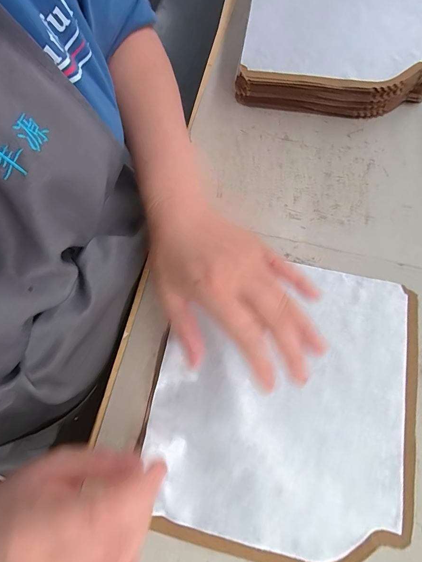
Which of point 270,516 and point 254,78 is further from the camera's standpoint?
point 254,78

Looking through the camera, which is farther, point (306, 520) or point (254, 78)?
point (254, 78)

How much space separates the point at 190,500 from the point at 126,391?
0.316 ft

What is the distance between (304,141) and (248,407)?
11.32 inches

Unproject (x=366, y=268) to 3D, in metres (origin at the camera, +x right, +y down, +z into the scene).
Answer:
(0.152, -0.015, 0.308)

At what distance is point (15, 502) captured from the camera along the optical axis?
0.19 meters

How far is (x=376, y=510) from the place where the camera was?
261mm

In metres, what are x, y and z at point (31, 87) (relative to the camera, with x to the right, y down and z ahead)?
(-0.100, -0.108, 0.158)

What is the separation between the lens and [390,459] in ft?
0.88

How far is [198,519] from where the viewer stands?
10.12 inches

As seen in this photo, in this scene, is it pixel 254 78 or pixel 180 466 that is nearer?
pixel 180 466

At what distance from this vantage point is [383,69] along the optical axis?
32.1cm

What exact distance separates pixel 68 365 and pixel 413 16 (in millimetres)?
528

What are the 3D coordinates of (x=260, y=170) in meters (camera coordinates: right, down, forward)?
(0.055, -0.126, 0.337)

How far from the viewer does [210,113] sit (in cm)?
35.2

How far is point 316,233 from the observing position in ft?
1.04

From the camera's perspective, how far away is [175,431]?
0.27 meters

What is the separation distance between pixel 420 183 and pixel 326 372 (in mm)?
224

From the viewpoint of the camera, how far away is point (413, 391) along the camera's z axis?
0.28 m

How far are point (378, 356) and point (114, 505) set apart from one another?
0.24m

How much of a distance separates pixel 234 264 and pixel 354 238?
16.7 centimetres
